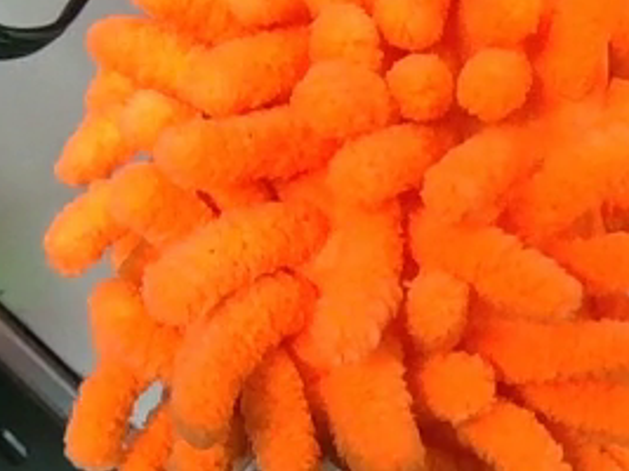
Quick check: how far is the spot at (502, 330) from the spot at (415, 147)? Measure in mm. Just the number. 23
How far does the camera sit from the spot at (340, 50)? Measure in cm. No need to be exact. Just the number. 11
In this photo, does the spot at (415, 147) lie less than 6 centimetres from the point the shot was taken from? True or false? False
